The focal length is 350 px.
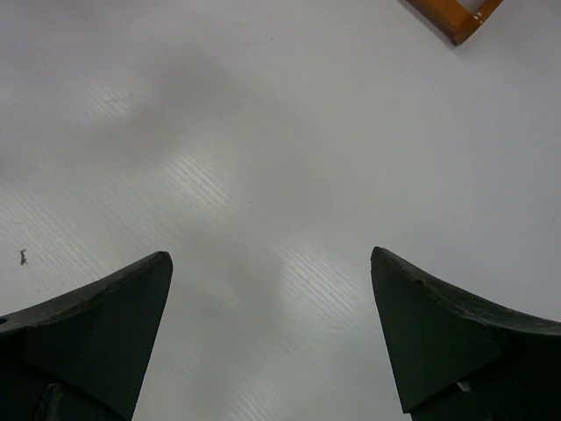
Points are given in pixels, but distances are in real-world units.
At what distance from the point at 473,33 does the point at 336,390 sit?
14.56 inches

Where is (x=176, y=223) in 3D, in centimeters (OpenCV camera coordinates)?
(-8.8, 0.8, 28.9)

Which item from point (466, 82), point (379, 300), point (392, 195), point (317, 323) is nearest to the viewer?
point (379, 300)

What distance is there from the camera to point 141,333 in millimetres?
117

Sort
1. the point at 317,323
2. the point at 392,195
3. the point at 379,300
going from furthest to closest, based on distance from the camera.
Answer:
the point at 392,195 > the point at 317,323 > the point at 379,300

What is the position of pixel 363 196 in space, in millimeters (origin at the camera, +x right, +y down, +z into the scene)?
(73, -15, 312)

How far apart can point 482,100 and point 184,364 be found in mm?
368

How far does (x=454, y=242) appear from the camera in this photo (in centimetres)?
31.7

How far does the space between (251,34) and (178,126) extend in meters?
0.112

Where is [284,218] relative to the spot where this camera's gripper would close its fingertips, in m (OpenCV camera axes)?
(0.007, -0.014, 0.152)

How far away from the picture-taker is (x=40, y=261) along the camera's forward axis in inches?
10.72

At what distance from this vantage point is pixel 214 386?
10.83 inches

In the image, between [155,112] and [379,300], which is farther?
[155,112]

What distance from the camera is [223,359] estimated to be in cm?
27.9

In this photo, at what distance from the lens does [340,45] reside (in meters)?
0.330

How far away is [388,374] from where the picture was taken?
0.293 meters

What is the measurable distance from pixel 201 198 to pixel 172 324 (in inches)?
4.15

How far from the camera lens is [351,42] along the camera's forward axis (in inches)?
13.07

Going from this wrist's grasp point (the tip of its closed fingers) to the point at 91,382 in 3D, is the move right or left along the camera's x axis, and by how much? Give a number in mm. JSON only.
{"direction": "left", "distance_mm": 43}

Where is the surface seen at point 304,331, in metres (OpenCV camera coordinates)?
(0.019, 0.099, 0.290)

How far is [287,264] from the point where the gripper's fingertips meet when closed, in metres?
0.149

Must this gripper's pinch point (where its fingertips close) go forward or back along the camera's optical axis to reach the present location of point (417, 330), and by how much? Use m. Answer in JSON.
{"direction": "back", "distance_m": 0.051}

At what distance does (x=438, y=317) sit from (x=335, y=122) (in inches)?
10.18

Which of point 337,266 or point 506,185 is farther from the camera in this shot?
point 506,185

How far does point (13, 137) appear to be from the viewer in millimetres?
283

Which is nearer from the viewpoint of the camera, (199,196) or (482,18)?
(199,196)

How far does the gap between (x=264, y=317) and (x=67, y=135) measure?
224mm
